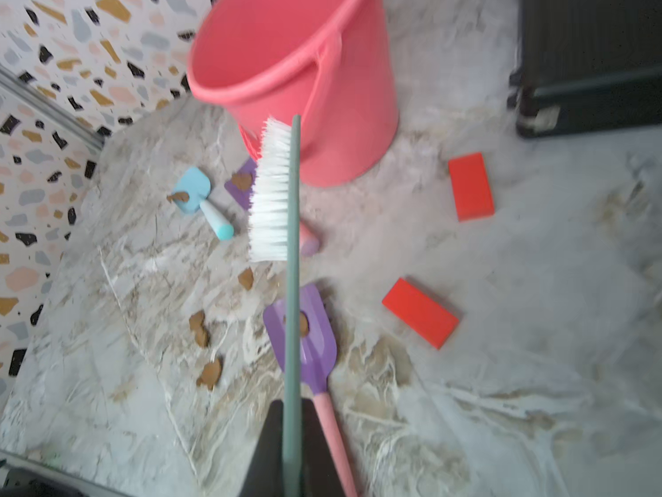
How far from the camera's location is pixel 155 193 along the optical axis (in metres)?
0.56

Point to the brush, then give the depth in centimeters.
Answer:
[273, 198], 11.6 centimeters

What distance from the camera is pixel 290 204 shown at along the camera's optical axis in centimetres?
10.9

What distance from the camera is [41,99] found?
676mm

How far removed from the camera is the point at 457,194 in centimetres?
30.8

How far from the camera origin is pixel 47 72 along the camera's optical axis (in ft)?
2.06

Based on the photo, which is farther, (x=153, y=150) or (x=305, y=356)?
(x=153, y=150)

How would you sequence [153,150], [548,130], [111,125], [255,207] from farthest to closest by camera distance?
[111,125] → [153,150] → [548,130] → [255,207]

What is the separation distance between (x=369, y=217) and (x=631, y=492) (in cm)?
26.1

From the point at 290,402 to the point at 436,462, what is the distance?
22.7 cm

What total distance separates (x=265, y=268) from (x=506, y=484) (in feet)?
0.95

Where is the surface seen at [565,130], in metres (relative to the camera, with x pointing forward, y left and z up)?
(0.289, -0.201, 0.096)

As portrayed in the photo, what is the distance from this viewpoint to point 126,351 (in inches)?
16.87

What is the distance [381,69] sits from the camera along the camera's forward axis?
0.29m

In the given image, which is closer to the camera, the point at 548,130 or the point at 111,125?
the point at 548,130

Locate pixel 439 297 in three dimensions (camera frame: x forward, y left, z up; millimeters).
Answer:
(292, -97, -42)

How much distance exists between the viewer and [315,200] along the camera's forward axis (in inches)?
15.38

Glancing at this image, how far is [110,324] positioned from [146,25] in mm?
561
